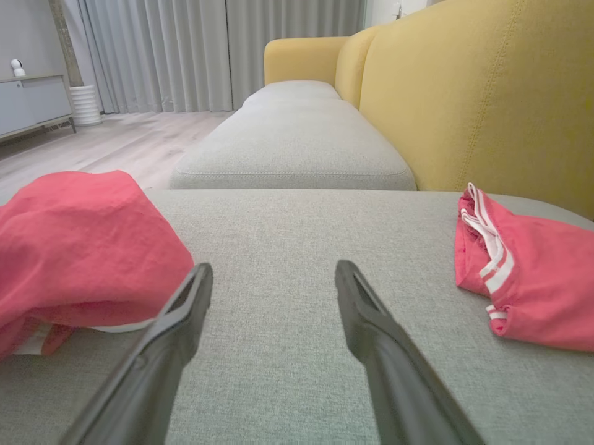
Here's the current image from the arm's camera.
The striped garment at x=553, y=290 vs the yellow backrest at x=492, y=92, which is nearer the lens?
striped garment
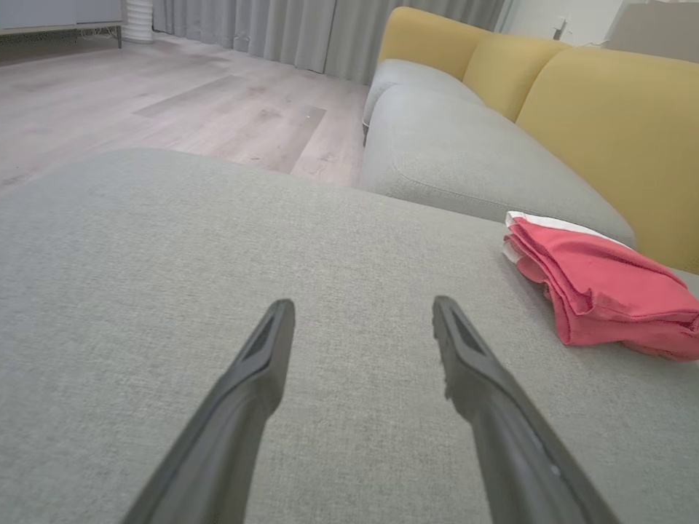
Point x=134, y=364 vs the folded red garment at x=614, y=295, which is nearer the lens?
point x=134, y=364
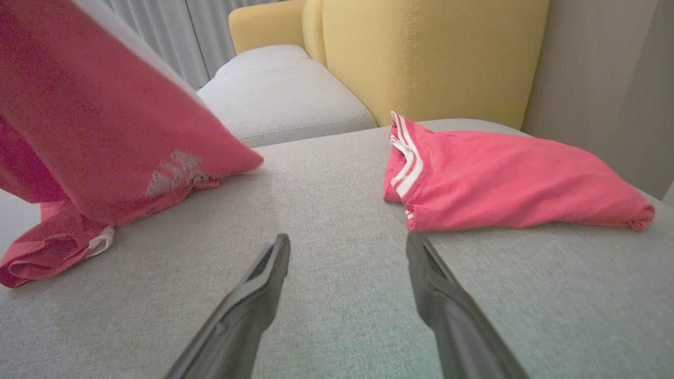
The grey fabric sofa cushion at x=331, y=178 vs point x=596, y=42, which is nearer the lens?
grey fabric sofa cushion at x=331, y=178
